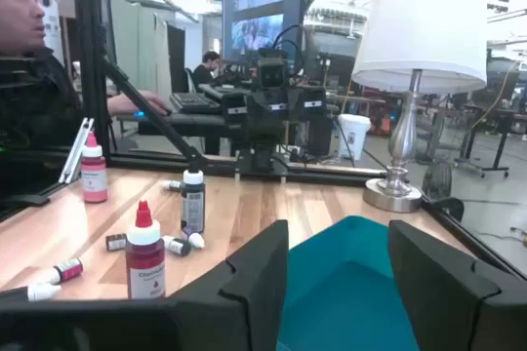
Which direction, right or left as seen in the image, should the red bottle near x=145, y=245 be nudged to get it farther from the small white cap near x=41, y=292? Right.
Right or left: which direction should I push the small white cap near x=41, y=292 to close its gap with the photo's centre line? Right.
If you push the teal tray near x=344, y=315 toward the centre of the photo, on which side of it are you, left or right? Right.
If only the right half of the picture were blacked out, would the teal tray near x=344, y=315 be mostly blacked out too? Yes.
